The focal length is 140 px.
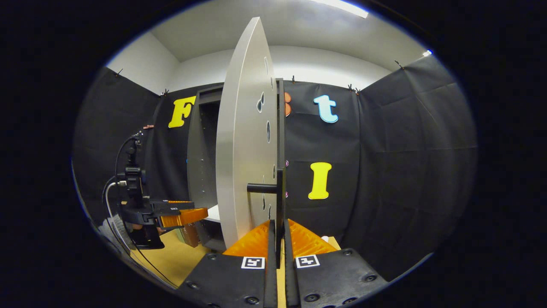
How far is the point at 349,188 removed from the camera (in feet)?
3.089

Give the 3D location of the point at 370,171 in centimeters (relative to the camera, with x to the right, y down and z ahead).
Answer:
(70.9, 12.3, 83.8)

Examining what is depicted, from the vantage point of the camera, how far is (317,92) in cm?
98.0

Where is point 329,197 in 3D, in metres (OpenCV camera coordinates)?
(0.414, 0.347, 0.937)

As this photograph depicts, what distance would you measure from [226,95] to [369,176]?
3.512ft

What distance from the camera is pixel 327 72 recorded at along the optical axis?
1.021 meters

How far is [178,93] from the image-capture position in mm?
931

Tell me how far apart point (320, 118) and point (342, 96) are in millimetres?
351

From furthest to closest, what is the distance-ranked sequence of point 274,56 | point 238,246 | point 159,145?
point 274,56, point 159,145, point 238,246

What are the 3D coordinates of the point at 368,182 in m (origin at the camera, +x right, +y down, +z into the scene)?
(0.700, 0.210, 0.838)

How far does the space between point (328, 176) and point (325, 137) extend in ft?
1.037

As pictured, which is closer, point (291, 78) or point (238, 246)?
point (238, 246)

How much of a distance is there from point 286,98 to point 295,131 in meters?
0.316

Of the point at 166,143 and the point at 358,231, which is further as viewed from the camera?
the point at 166,143

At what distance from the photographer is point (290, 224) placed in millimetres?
119

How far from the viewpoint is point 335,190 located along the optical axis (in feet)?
3.081

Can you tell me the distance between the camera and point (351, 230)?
87.8 cm

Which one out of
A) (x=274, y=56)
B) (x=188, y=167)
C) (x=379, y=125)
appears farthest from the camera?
(x=274, y=56)

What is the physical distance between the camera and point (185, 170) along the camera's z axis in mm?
918

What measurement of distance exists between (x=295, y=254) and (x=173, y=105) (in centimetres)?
140.1

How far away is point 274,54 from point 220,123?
146.3 cm

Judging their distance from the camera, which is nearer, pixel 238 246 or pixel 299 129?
pixel 238 246

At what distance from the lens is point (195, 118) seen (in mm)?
510
